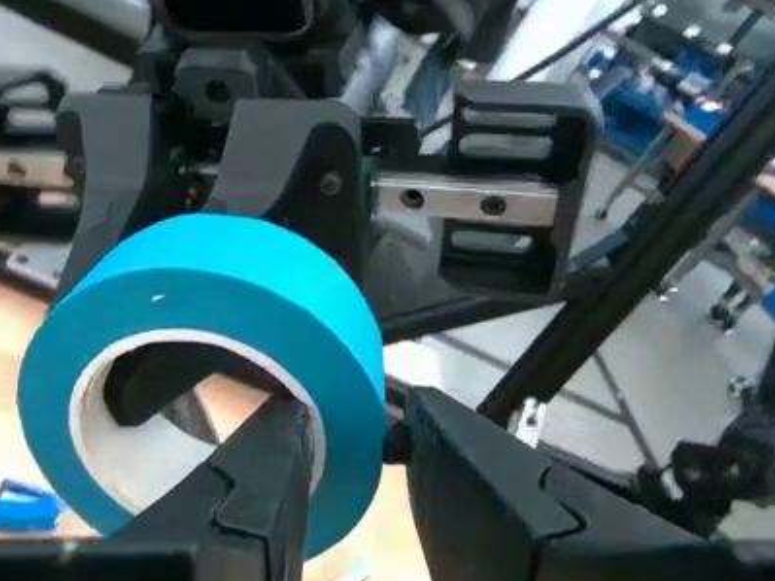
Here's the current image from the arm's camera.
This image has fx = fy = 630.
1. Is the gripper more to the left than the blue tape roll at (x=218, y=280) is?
no
